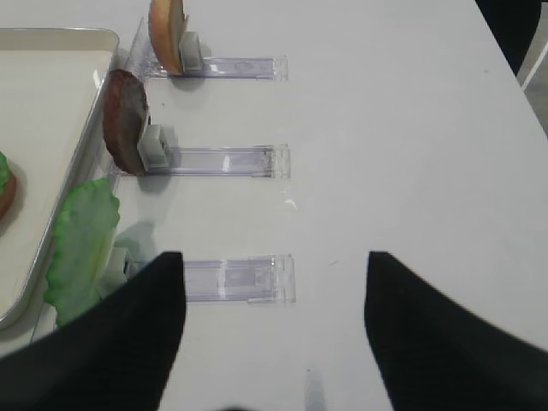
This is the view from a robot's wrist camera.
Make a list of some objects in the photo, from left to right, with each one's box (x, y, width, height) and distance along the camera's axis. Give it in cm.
1. beige tray: [0, 29, 118, 299]; 48.6 cm
2. toy bread bun: [0, 152, 17, 68]; 37.2 cm
3. green toy lettuce: [0, 152, 10, 42]; 37.7 cm
4. green toy lettuce: [44, 179, 76, 147]; 27.4 cm
5. white plastic block: [97, 247, 35, 51]; 30.5 cm
6. brown toy meat patty: [103, 69, 44, 107]; 34.3 cm
7. clear plastic rail: [125, 19, 163, 63]; 50.6 cm
8. clear plastic rail: [126, 255, 170, 48]; 34.2 cm
9. white plastic block: [137, 124, 34, 47]; 38.7 cm
10. clear plastic rail: [145, 145, 145, 33]; 41.7 cm
11. toy bread bun: [149, 0, 38, 75]; 42.2 cm
12. white plastic block: [179, 32, 24, 41]; 46.6 cm

